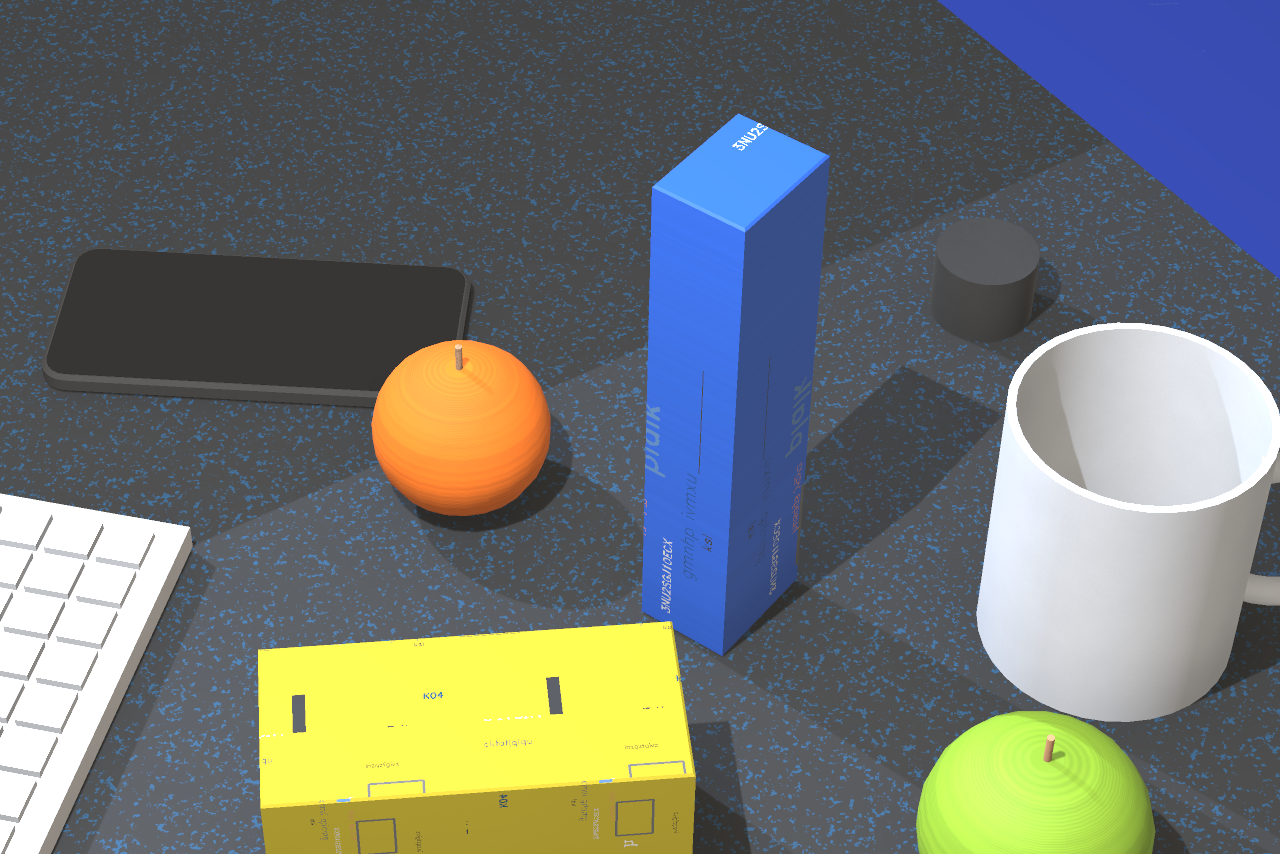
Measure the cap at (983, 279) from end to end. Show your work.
True size ~ 4.9 cm
Edge pixels: (975, 340), (992, 218)
Size in pixels = sqrt((992 - 975)**2 + (340 - 218)**2) = 123 px
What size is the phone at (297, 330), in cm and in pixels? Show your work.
True size ~ 15.7 cm
Edge pixels: (55, 318), (463, 339)
Size in pixels = sqrt((463 - 55)**2 + (339 - 318)**2) = 409 px
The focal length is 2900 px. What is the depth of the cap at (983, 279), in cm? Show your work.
Distance from the camera = focal length * true size / size in pixels = 2900 * 4.9 / 123 = 115.5 cm
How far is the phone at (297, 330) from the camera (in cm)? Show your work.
Distance from the camera = focal length * true size / size in pixels = 2900 * 15.7 / 409 = 111.3 cm
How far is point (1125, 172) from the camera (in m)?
1.199
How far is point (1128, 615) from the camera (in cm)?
95.0
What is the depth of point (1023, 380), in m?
0.963
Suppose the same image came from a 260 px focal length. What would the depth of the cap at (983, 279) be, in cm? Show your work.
Distance from the camera = focal length * true size / size in pixels = 260 * 4.9 / 123 = 10.4 cm
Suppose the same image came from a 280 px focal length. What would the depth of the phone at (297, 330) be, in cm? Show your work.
Distance from the camera = focal length * true size / size in pixels = 280 * 15.7 / 409 = 10.7 cm
